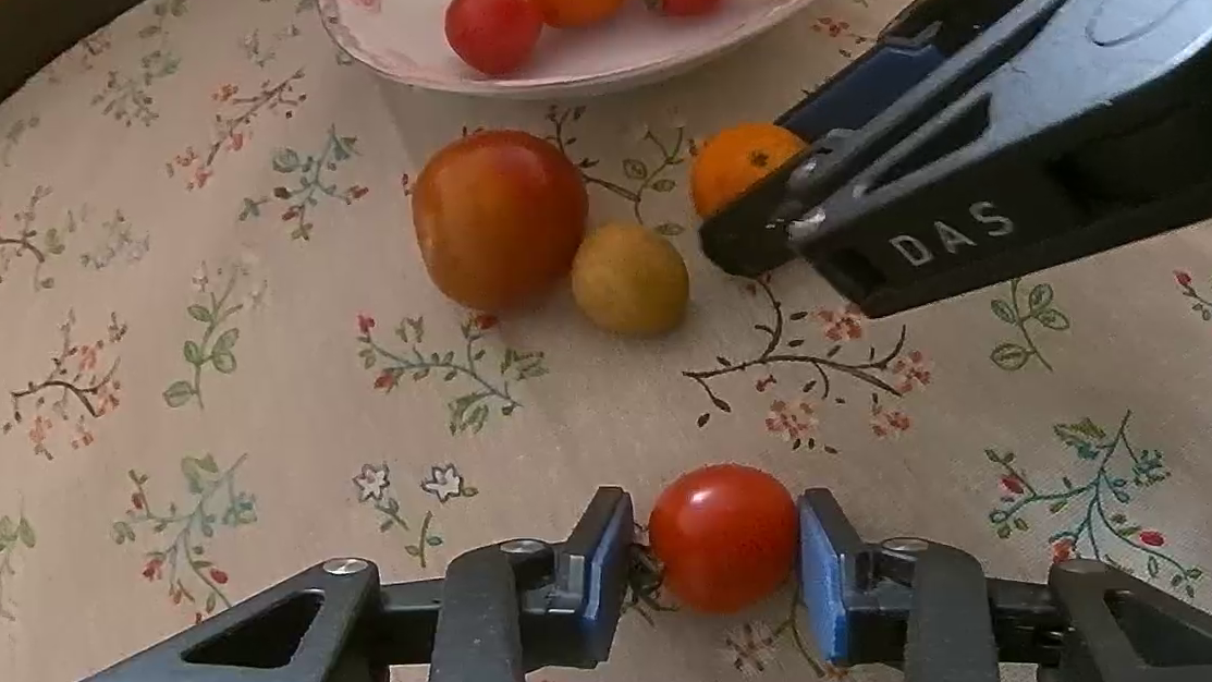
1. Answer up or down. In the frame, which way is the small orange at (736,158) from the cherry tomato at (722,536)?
up
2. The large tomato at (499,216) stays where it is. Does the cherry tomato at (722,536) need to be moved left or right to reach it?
left
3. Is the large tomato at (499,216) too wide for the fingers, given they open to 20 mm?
yep
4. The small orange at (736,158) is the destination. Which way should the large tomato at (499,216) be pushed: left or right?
right
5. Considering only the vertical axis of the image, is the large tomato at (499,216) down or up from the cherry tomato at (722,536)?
up
